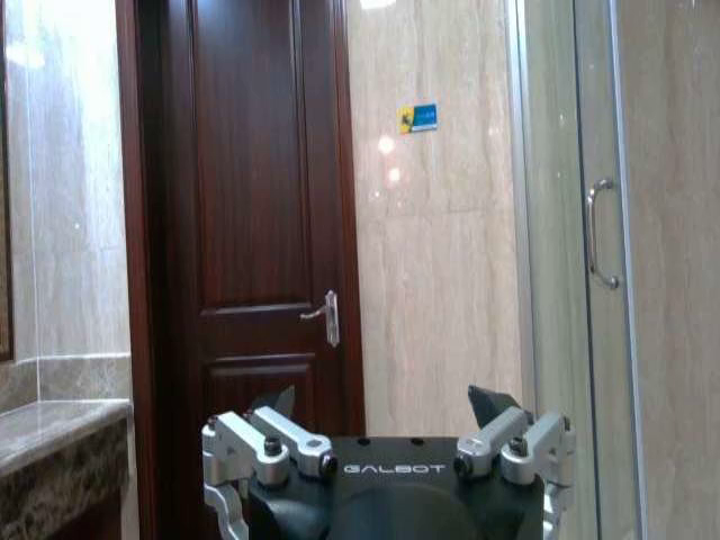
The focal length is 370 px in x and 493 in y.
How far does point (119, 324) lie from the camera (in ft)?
4.336

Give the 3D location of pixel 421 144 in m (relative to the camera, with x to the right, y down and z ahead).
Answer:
(0.192, -0.321, 1.202)

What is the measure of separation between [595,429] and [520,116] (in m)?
0.715

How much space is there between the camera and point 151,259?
1.324 m

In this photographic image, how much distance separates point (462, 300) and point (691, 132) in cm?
76.6

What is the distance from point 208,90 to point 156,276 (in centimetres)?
56.0

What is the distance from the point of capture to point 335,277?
132.1 centimetres

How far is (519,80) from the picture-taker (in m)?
1.132

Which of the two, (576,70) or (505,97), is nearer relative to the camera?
(576,70)

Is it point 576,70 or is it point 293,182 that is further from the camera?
point 293,182

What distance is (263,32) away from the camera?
1.371 metres

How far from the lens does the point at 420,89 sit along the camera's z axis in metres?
1.206

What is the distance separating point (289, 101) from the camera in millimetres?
1355

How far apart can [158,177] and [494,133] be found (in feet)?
3.966

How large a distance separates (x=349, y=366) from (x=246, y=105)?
32.48 inches

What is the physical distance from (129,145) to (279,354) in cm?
77.6

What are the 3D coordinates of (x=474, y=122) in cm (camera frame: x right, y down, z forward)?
(36.0, -37.0, 118.2)

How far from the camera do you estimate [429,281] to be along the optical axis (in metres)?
1.189

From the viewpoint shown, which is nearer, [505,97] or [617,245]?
[617,245]

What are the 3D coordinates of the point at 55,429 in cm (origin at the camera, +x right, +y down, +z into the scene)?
(-89.0, 33.6, 106.1)

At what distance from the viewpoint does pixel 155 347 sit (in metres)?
1.327
